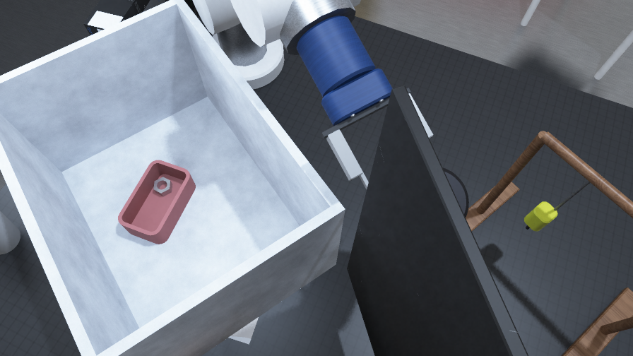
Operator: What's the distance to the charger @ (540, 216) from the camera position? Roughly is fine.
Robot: 596 mm
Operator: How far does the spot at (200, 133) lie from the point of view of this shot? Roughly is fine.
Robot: 814 mm
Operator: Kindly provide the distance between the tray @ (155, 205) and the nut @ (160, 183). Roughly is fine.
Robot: 37 mm
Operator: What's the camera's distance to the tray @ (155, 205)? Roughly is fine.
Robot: 749 mm
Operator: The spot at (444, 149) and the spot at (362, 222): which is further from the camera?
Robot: the spot at (444, 149)
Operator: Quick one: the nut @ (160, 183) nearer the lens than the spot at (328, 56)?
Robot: no
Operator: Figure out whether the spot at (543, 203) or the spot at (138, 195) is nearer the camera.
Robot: the spot at (543, 203)
